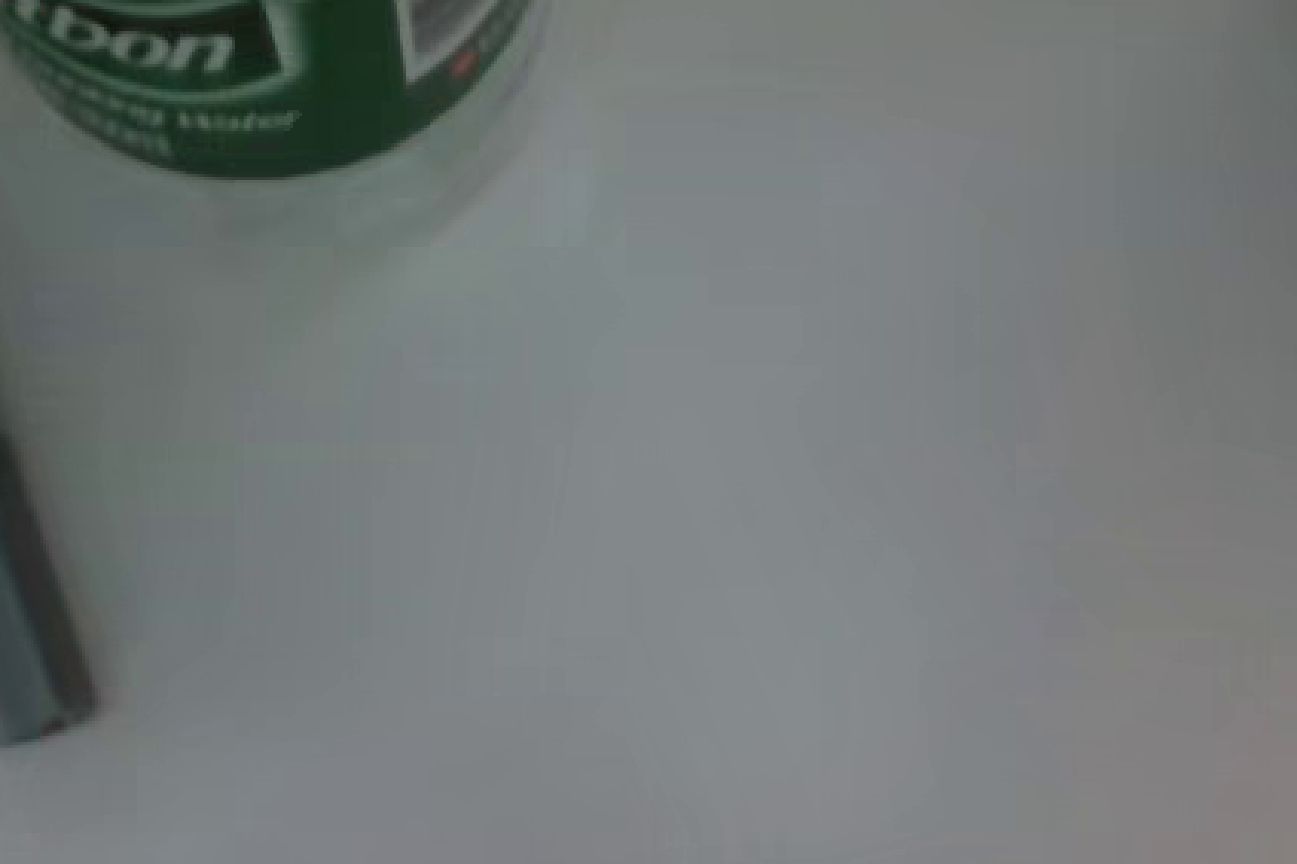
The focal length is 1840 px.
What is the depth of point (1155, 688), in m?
0.20
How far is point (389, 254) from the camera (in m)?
0.21
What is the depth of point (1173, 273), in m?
0.20
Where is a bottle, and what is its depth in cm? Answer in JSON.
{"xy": [291, 25], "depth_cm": 14.9}
